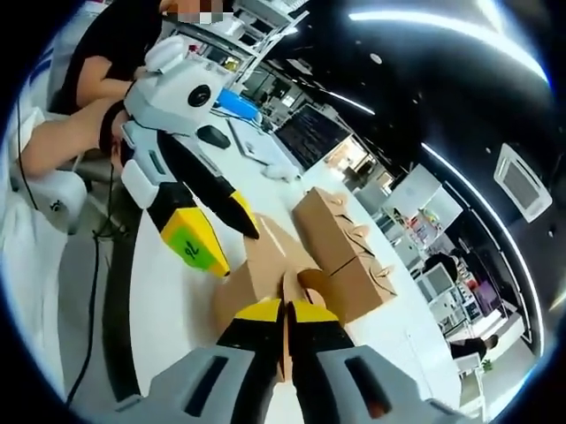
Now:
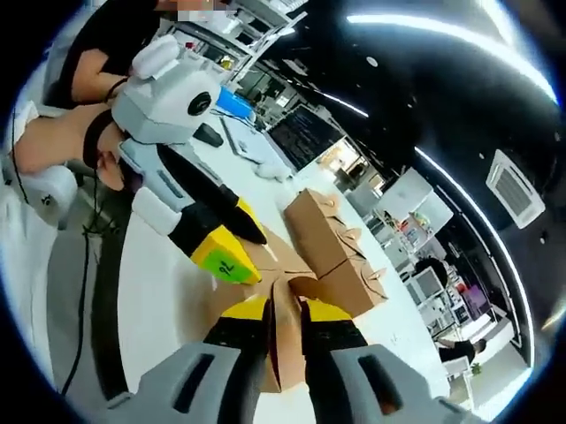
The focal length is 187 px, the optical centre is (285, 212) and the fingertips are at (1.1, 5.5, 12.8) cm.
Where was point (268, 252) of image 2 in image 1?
[278, 250]
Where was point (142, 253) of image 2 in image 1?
[152, 255]
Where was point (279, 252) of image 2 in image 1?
[288, 248]
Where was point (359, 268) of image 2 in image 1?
[368, 266]
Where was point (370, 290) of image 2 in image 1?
[380, 286]
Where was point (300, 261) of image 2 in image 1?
[308, 258]
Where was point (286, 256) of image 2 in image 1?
[296, 254]
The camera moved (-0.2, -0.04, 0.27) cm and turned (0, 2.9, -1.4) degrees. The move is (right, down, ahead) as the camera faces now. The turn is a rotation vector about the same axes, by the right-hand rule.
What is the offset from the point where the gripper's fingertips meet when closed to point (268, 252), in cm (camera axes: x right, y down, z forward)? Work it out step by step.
In image 1: (278, 250)
Lens distortion: small
Without the rotation = (278, 250) rotated by (0, -2.9, 1.4) degrees = (268, 250)
Parallax in y = 250 - 252 = -2 px, too small to triangulate
Depth by eye ≈ 17.7 cm
Right of the camera = (x - centre x) * depth / focal length = (268 - 285) * 17.7 / 187 = -1.6 cm
Down from the camera = (y - centre y) * depth / focal length = (252 - 212) * 17.7 / 187 = 3.8 cm
Offset = (right, down, depth) - fingertips = (-1.6, 3.8, 17.7) - (1.1, 5.5, 12.8) = (-2.7, -1.7, 4.9) cm
Between the fingers? no
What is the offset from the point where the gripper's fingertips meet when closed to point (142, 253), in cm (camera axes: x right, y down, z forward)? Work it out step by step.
In image 1: (152, 255)
Lens distortion: too large to triangulate
Depth by eye ≈ 15.0 cm
Right of the camera ≈ -15.0 cm
Down from the camera ≈ 4.2 cm
Offset = (right, down, depth) - fingertips = (-15.0, 4.2, 15.0) - (1.1, 5.5, 12.8) = (-16.1, -1.3, 2.2) cm
Between the fingers? no
